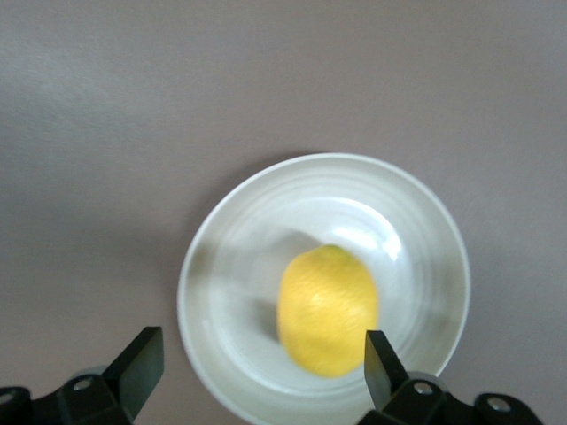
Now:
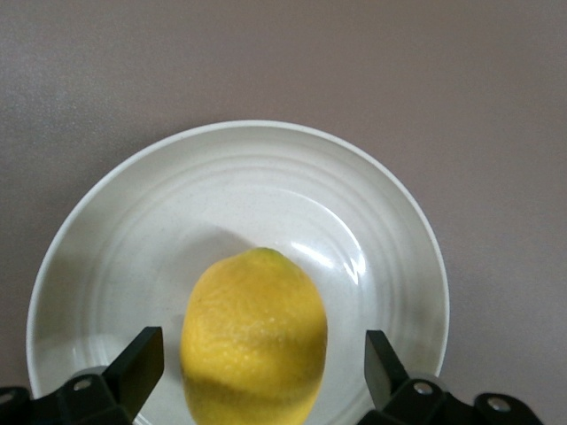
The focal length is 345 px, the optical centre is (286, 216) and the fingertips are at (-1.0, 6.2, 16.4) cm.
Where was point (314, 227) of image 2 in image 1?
[363, 223]
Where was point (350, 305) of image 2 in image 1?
[392, 280]
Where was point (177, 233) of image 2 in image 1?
[264, 235]
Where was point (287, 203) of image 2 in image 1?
[341, 207]
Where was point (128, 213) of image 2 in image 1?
[231, 224]
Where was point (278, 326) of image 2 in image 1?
[346, 297]
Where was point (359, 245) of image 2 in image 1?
[397, 235]
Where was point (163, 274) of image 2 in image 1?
[256, 264]
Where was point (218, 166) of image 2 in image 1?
[291, 186]
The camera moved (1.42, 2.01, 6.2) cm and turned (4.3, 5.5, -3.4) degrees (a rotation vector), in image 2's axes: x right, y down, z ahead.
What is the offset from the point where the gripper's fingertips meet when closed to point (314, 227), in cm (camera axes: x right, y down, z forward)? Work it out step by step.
Same point in image 1: (363, 223)
Lens distortion: small
Corrected for the turn = (363, 223) rotated by (-4.3, -5.5, 3.4) degrees = (328, 252)
Parallax in y = 252 - 227 = 25 px
Pixels from centre = 252 - 216 = 36 px
Depth = (focal length · move down - pixels from centre · move ahead) / parallax = (345 · 2.01 - 36 · 6.2) / 25 = (693.45 - 223.2) / 25 = 470.25 / 25 = 18.8 cm
Right of the camera = (x - centre x) · depth / focal length = (314 - 286) · 18.8 / 345 = 1.5 cm
Down from the camera = (y - centre y) · depth / focal length = (227 - 216) · 18.8 / 345 = 0.6 cm
From the fingertips = (right, down, depth) - fingertips = (1.5, 0.6, 18.8) - (-1.0, 6.2, 16.4) = (2.5, -5.6, 2.4) cm
Would the fingertips close on that exact spot? no
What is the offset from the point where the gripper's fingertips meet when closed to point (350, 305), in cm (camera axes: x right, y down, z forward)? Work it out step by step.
Same point in image 1: (392, 280)
Lens distortion: small
Corrected for the turn = (392, 280) rotated by (-4.3, -5.5, 3.4) degrees = (354, 311)
Parallax in y = 311 - 305 = 6 px, too small to triangulate
Depth by eye ≈ 18.6 cm
Right of the camera = (x - centre x) · depth / focal length = (350 - 286) · 18.6 / 345 = 3.5 cm
Down from the camera = (y - centre y) · depth / focal length = (305 - 216) · 18.6 / 345 = 4.8 cm
From the fingertips = (right, down, depth) - fingertips = (3.5, 4.8, 18.6) - (-1.0, 6.2, 16.4) = (4.5, -1.4, 2.2) cm
Would the fingertips close on that exact spot? no
